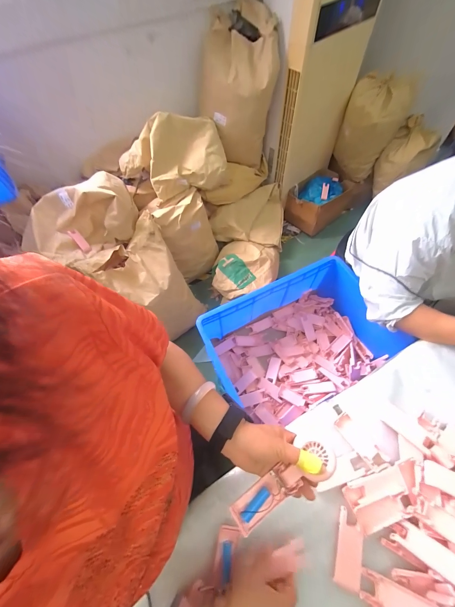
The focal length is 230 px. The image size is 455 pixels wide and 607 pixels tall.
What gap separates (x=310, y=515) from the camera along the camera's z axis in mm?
426

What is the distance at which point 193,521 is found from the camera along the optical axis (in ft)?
1.43

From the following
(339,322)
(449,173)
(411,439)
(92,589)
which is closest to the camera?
(92,589)

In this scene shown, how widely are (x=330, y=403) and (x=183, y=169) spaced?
118.6 cm

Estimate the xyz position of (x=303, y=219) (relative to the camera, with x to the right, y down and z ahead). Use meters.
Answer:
(0.527, -0.581, 1.629)

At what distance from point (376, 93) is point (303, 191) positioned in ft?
1.90

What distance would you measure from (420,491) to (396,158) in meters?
1.79

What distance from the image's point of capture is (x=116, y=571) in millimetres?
218

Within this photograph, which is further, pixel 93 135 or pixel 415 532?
pixel 93 135

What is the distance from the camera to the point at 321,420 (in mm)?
504

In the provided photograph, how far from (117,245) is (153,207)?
0.28 m

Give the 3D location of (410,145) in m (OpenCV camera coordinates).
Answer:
(1.114, -0.961, 1.432)

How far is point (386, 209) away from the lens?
2.162 ft

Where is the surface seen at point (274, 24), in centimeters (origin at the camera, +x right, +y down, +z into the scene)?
(19.2, -112.9, 95.1)

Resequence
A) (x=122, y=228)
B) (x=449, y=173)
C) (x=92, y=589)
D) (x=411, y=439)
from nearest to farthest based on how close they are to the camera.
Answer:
1. (x=92, y=589)
2. (x=411, y=439)
3. (x=449, y=173)
4. (x=122, y=228)

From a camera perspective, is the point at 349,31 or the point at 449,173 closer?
the point at 449,173

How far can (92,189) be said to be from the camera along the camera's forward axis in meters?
0.93

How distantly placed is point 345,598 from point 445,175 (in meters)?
0.82

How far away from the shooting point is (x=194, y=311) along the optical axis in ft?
4.11

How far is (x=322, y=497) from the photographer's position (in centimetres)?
43.7

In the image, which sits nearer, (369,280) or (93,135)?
(369,280)

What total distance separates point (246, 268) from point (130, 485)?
3.971ft

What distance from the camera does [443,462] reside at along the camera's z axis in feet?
1.43
